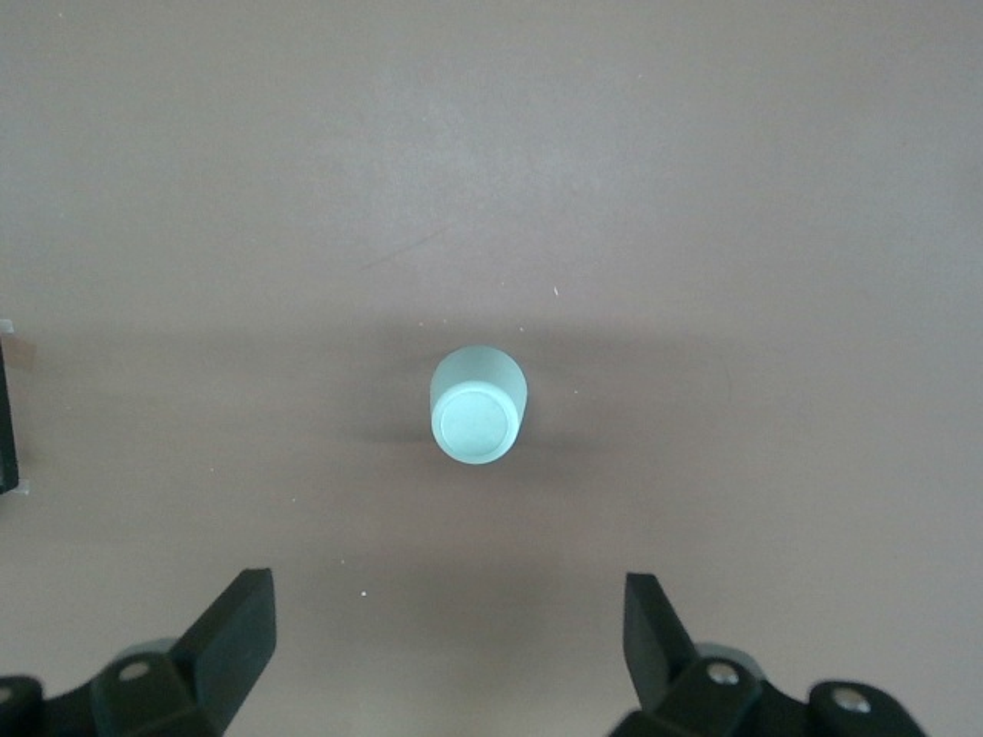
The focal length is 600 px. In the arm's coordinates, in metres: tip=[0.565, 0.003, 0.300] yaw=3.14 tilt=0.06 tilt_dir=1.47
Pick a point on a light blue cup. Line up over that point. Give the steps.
Light blue cup: at (479, 390)
Spot straight below the gripper: (477, 402)
Offset right in the picture ≈ 0.002 m
Offset up in the picture ≈ 0.008 m
Picture right, in the arm's axes = (cos(yaw), sin(yaw)) = (cos(3.14), sin(3.14)) = (-1.000, 0.002)
Picture up, in the arm's axes = (-sin(yaw), cos(yaw)) = (-0.002, -1.000)
Move = offset right * picture right + offset up * picture up = 0.002 * (-1.000, 0.002) + 0.008 * (-0.002, -1.000) = (-0.002, -0.008) m
Goal = tip + move = (0.565, 0.003) + (-0.002, -0.008) = (0.563, -0.005) m
Distance to move = sqrt((-0.002)^2 + (-0.008)^2) = 0.008 m
Lined up to begin with (within 0.02 m)? 0.008 < 0.02, so yes
